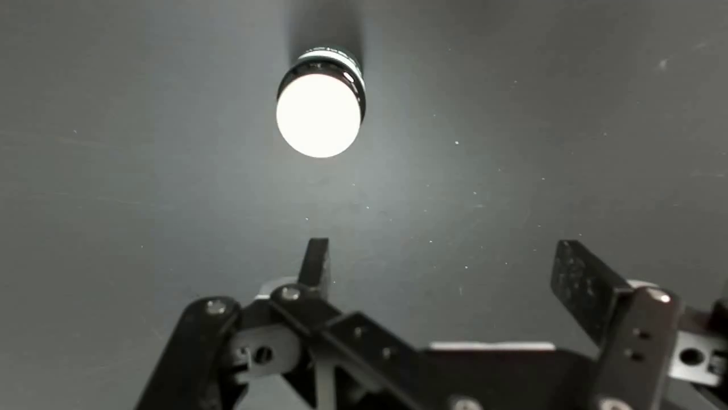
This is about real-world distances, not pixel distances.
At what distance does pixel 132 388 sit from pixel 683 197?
0.71 meters

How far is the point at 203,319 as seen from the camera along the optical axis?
0.331 feet

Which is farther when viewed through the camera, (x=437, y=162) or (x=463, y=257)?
(x=463, y=257)

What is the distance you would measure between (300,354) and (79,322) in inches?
20.21

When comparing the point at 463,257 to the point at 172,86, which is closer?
the point at 172,86

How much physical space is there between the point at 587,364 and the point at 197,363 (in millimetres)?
84

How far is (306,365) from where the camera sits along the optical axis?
11.2 cm

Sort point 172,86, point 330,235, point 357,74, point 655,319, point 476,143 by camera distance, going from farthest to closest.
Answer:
point 330,235 → point 476,143 → point 172,86 → point 357,74 → point 655,319

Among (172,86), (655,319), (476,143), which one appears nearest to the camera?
(655,319)

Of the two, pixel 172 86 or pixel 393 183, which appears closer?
pixel 172 86

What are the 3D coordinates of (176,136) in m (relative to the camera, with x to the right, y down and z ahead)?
(-0.180, -0.067, 0.395)

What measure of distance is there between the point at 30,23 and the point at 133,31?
82 mm

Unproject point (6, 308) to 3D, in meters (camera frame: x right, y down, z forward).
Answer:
(-0.420, 0.119, 0.487)

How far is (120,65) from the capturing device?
36.3 cm

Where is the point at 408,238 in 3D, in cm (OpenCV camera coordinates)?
(4.6, 3.5, 46.2)

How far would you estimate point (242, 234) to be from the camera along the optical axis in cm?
45.1

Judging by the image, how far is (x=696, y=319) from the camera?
113 mm

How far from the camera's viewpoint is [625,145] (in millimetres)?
416

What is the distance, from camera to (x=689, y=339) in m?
0.11

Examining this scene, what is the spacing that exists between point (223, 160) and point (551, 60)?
1.049 ft

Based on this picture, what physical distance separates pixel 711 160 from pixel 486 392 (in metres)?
0.49

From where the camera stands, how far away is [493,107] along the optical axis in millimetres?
393

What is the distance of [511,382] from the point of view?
0.09 m
